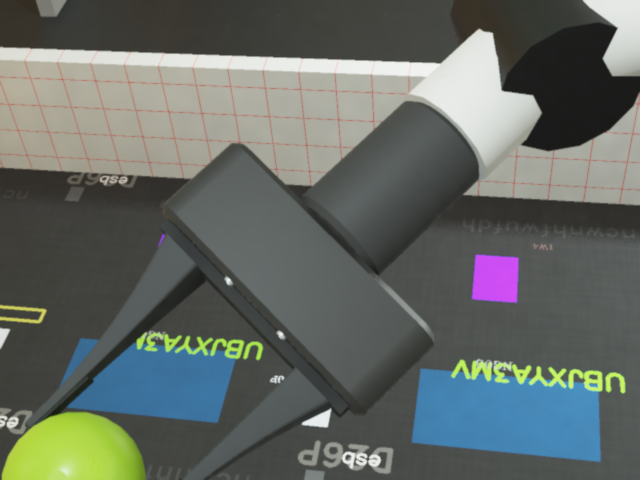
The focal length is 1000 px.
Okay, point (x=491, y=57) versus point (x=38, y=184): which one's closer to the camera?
Point (x=491, y=57)
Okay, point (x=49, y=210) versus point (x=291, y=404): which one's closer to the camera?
Point (x=291, y=404)
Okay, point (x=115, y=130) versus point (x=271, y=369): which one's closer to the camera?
Point (x=271, y=369)
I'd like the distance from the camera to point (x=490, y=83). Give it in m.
0.453 metres
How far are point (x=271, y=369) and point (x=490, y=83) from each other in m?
0.459 metres
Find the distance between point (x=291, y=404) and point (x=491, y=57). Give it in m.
0.182 metres
